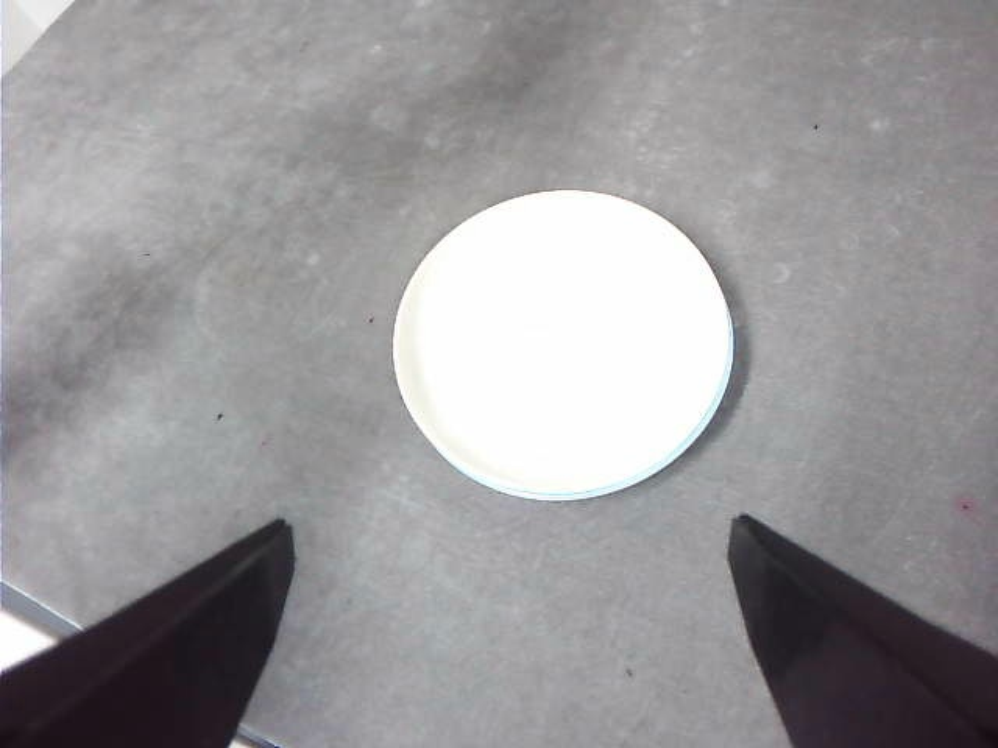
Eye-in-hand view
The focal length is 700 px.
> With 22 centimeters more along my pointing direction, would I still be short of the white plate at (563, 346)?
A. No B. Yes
B. Yes
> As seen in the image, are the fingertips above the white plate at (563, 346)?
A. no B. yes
A. no
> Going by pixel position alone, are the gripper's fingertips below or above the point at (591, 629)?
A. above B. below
A. above
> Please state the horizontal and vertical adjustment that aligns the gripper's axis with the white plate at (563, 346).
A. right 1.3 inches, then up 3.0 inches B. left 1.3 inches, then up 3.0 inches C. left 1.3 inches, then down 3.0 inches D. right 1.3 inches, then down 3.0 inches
D. right 1.3 inches, then down 3.0 inches
